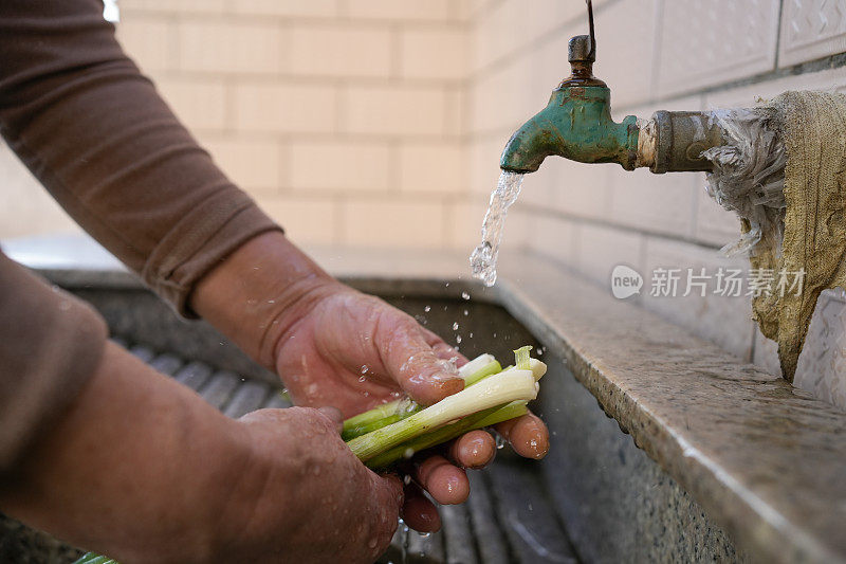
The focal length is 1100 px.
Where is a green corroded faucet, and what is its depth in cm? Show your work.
Pixel: (574, 122)
Edge pixels: (514, 171), (609, 90)
Size in pixels = √((609 - 514)² + (171 - 90)²) = 125 px
True size ≈ 6.8 cm
Depth = focal length · true size / size in pixels = 1100 · 6.8 / 125 = 59.8 cm
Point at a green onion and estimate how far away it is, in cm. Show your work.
Pixel: (448, 412)
Edge pixels: (353, 450), (533, 376)
Size in pixels = √((533 - 353)² + (450 - 376)²) = 195 px
True size ≈ 11.2 cm
Depth = focal length · true size / size in pixels = 1100 · 11.2 / 195 = 63.2 cm
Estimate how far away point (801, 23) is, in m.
0.64
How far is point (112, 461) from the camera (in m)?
0.50
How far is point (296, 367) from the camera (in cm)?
75.5
